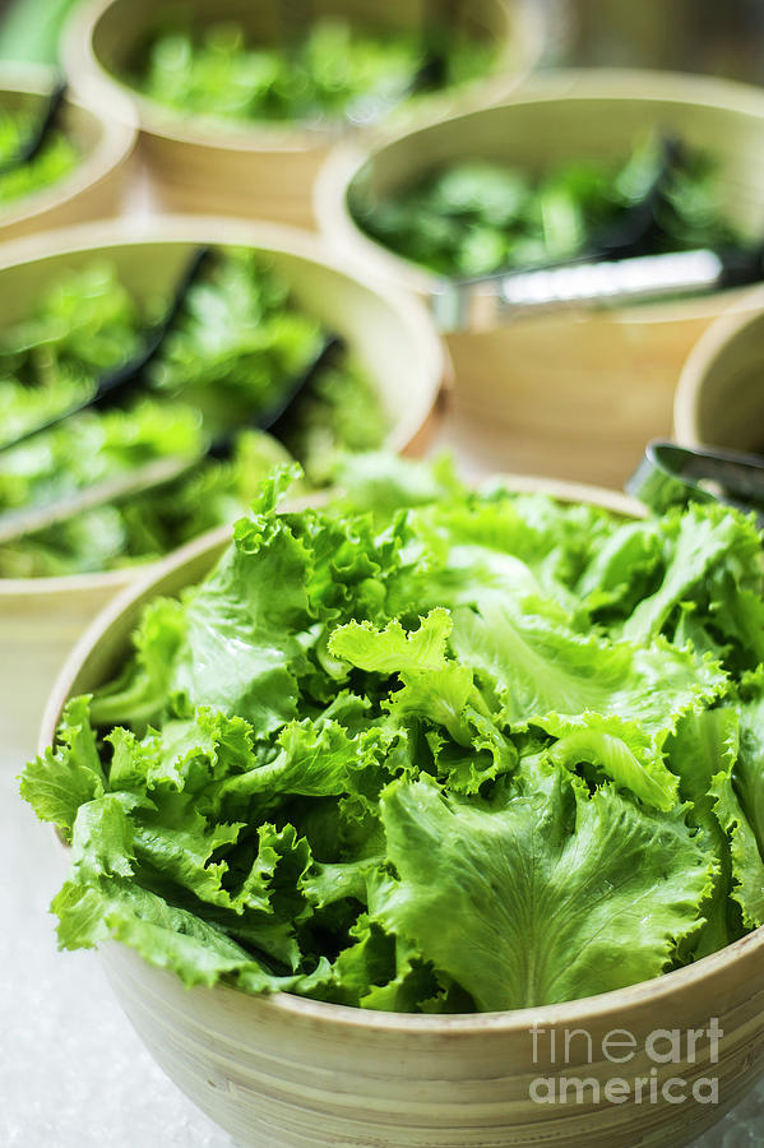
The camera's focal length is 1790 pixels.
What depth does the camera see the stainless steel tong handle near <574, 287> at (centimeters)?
99.0 centimeters
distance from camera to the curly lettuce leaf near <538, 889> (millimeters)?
660 millimeters
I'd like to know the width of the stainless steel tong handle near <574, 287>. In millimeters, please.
23 millimeters
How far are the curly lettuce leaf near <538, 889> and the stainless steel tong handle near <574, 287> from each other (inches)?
17.0 inches
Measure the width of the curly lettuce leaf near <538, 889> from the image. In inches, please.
4.6 inches
